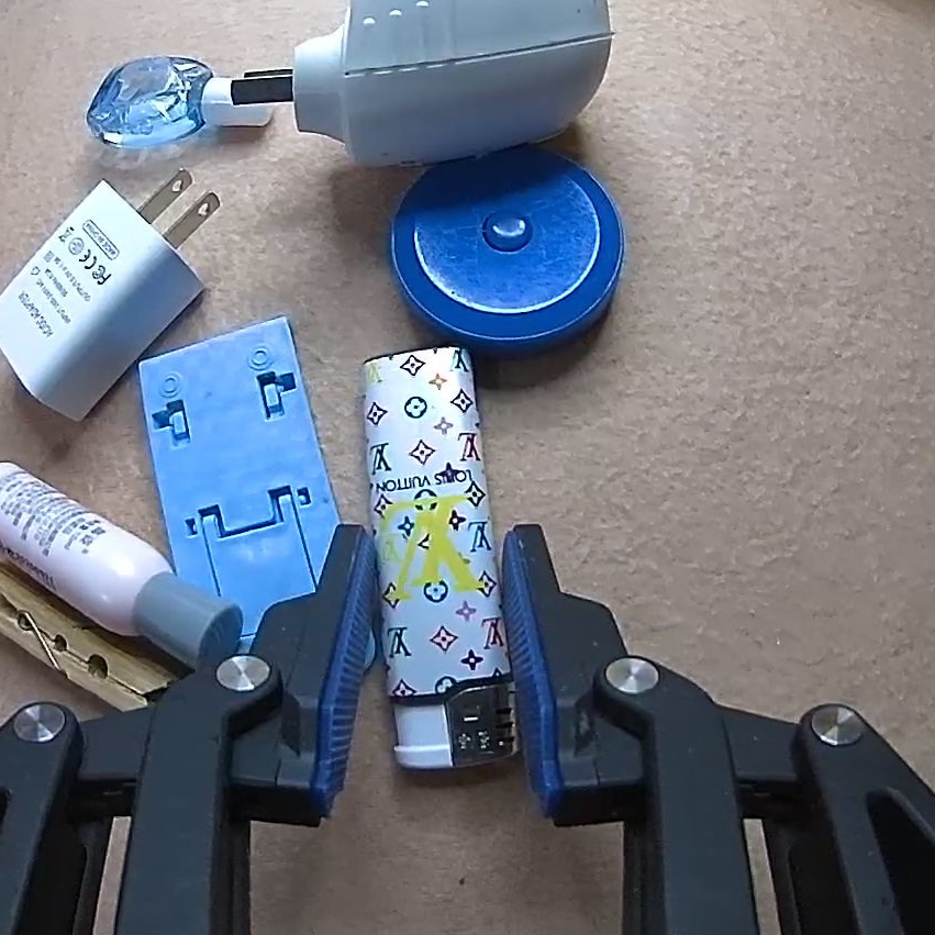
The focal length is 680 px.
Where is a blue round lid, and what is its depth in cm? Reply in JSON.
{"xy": [502, 245], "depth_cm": 14.1}
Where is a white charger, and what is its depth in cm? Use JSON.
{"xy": [106, 285], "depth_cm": 13.7}
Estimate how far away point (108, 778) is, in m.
0.06
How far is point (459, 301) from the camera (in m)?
0.14
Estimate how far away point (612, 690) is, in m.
0.07
